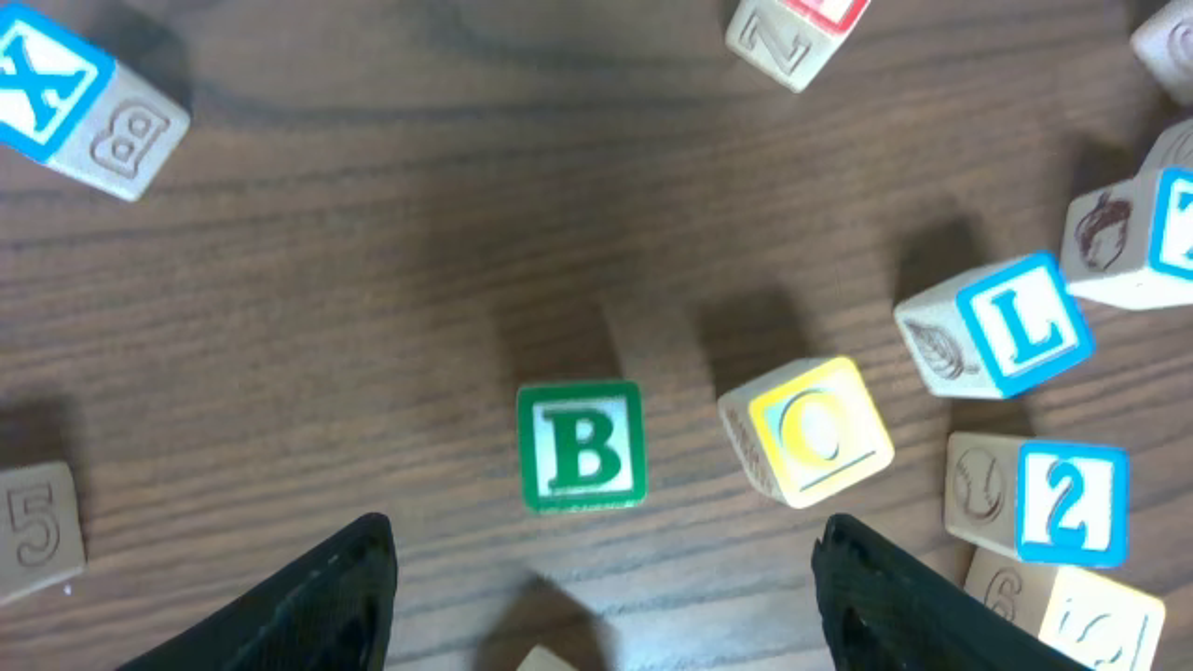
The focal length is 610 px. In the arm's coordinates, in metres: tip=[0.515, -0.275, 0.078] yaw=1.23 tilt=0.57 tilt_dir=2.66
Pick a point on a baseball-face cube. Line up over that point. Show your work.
Baseball-face cube: at (1095, 617)
Where the gripper would land: (578, 501)
Gap right in the image ~ 0.129 m
Gap up in the image ~ -0.029 m
Image right, in the arm's axes = (cos(yaw), sin(yaw)) = (cos(1.23), sin(1.23)) = (0.334, 0.942)
Image up, in the arm's axes = (-sin(yaw), cos(yaw)) = (-0.942, 0.334)
Move = gap right * image right + gap up * image up = 0.129 * (0.334, 0.942) + (-0.029) * (-0.942, 0.334) = (0.070, 0.112) m
Goal = tip + move = (0.515, -0.275) + (0.070, 0.112) = (0.585, -0.163) m
Length of the move = sqrt(0.070**2 + 0.112**2) = 0.132 m
Already lined up (within 0.02 m)? 0.132 >= 0.02, so no
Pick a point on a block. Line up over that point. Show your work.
Block: at (996, 332)
Where the gripper would land: (578, 501)
Gap right in the image ~ 0.106 m
Gap up in the image ~ 0.042 m
Image right, in the arm's axes = (cos(yaw), sin(yaw)) = (cos(1.23), sin(1.23)) = (0.334, 0.942)
Image up, in the arm's axes = (-sin(yaw), cos(yaw)) = (-0.942, 0.334)
Move = gap right * image right + gap up * image up = 0.106 * (0.334, 0.942) + 0.042 * (-0.942, 0.334) = (-0.004, 0.114) m
Goal = tip + move = (0.515, -0.275) + (-0.004, 0.114) = (0.511, -0.161) m
Length of the move = sqrt((-0.004)**2 + 0.114**2) = 0.114 m
Already lined up (within 0.02 m)? 0.114 >= 0.02, so no
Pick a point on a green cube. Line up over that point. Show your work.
Green cube: at (582, 435)
Where the gripper would land: (578, 501)
Gap right in the image ~ 0.001 m
Gap up in the image ~ 0.015 m
Image right, in the arm's axes = (cos(yaw), sin(yaw)) = (cos(1.23), sin(1.23)) = (0.334, 0.942)
Image up, in the arm's axes = (-sin(yaw), cos(yaw)) = (-0.942, 0.334)
Move = gap right * image right + gap up * image up = 0.001 * (0.334, 0.942) + 0.015 * (-0.942, 0.334) = (-0.014, 0.006) m
Goal = tip + move = (0.515, -0.275) + (-0.014, 0.006) = (0.501, -0.269) m
Length of the move = sqrt((-0.014)**2 + 0.006**2) = 0.015 m
Already lined up (within 0.02 m)? 0.015 < 0.02, so yes
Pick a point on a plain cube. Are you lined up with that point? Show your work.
Plain cube: at (43, 560)
Where the gripper would land: (578, 501)
Gap right in the image ~ -0.133 m
Gap up in the image ~ -0.017 m
Image right, in the arm's axes = (cos(yaw), sin(yaw)) = (cos(1.23), sin(1.23)) = (0.334, 0.942)
Image up, in the arm's axes = (-sin(yaw), cos(yaw)) = (-0.942, 0.334)
Move = gap right * image right + gap up * image up = -0.133 * (0.334, 0.942) + (-0.017) * (-0.942, 0.334) = (-0.028, -0.131) m
Goal = tip + move = (0.515, -0.275) + (-0.028, -0.131) = (0.487, -0.406) m
Length of the move = sqrt((-0.028)**2 + (-0.131)**2) = 0.134 m
Lined up (within 0.02 m)? 0.134 >= 0.02, so no
